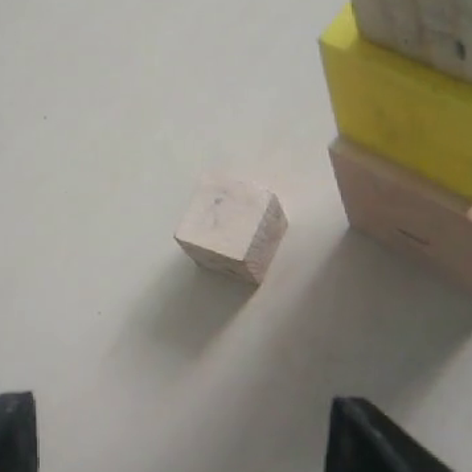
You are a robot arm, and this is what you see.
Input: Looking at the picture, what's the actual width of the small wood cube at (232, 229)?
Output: 5.1 cm
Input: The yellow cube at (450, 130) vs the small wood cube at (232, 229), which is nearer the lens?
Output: The yellow cube
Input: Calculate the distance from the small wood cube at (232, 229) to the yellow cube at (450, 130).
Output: 12.6 cm
